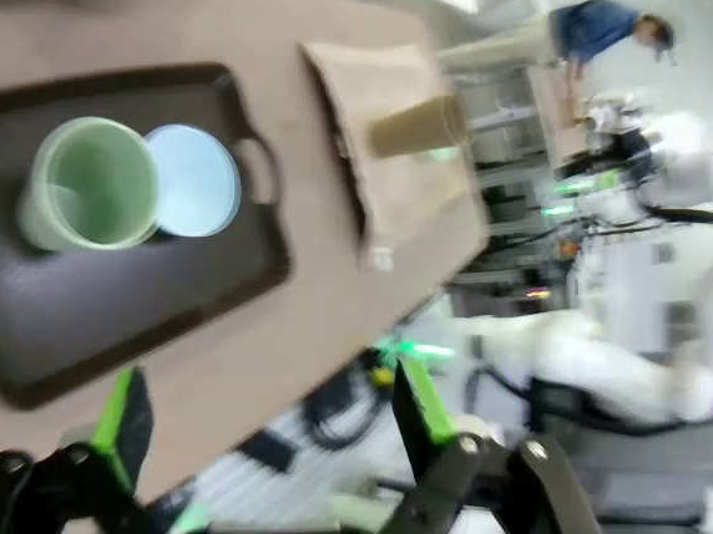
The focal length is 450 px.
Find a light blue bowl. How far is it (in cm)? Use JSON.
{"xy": [196, 169], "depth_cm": 45.2}
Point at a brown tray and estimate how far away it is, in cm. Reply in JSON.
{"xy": [55, 319], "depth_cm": 38.4}
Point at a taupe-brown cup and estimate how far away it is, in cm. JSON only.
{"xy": [434, 123], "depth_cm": 64.9}
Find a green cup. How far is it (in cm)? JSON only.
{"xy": [91, 194], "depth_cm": 38.1}
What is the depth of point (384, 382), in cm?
93.5
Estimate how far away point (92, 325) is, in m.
0.411
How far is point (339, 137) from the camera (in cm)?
69.8
